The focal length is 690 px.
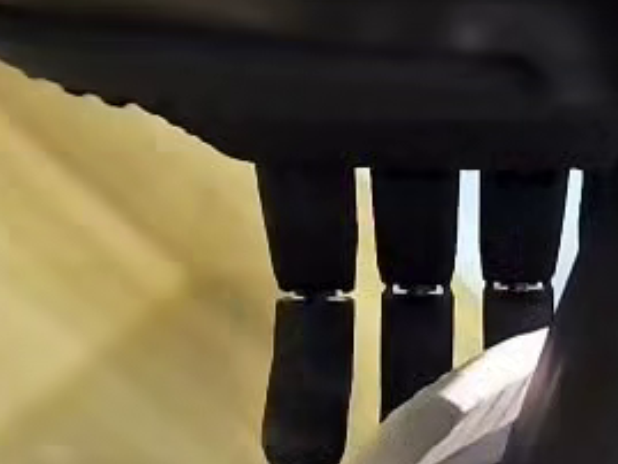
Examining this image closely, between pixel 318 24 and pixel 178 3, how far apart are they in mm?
11

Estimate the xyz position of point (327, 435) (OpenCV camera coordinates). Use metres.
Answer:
(0.004, 0.044, 0.152)

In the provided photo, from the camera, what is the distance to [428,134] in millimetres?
85

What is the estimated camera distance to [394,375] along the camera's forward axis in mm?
153

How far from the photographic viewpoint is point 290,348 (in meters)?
0.158

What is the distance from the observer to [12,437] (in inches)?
7.13

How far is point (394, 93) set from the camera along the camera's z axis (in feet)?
0.203

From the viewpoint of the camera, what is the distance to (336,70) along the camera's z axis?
6.0cm

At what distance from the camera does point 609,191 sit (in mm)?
61

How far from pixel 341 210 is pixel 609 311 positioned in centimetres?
9.7

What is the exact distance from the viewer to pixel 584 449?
0.196 ft

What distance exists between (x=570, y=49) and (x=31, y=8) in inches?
1.73

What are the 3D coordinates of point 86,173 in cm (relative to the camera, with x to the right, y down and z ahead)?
(-6.9, -1.8, 25.3)

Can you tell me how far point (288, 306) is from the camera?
16.3cm

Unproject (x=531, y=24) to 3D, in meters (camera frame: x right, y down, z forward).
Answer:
(0.017, -0.016, 0.052)
